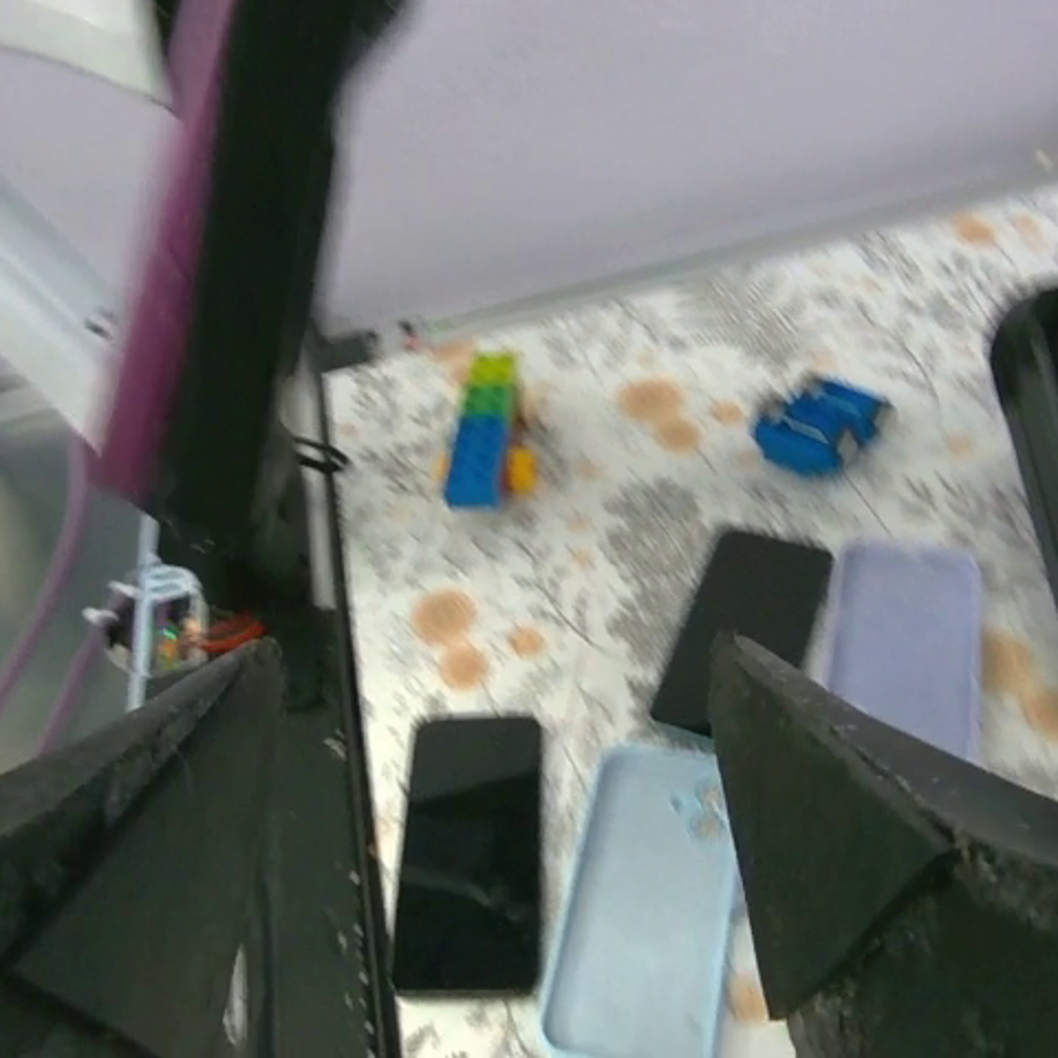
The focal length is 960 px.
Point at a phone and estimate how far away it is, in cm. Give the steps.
Location: (466, 926)
Opposite edges: (467, 719), (467, 995)
Size in the image = 995 - 719 = 276 px
True size ~ 14.0 cm
Depth = focal length * true size / size in the image = 960 * 14.0 / 276 = 48.7 cm
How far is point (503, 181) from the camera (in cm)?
77.4
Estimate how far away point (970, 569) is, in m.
0.531
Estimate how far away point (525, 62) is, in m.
0.707
